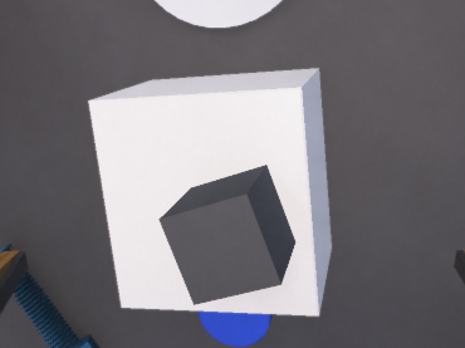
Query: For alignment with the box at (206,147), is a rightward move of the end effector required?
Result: No
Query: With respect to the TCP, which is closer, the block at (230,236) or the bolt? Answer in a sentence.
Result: The block sits closer.
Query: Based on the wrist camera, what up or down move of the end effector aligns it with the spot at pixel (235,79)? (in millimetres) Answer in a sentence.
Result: Jog 7mm up.
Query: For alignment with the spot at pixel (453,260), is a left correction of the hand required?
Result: No
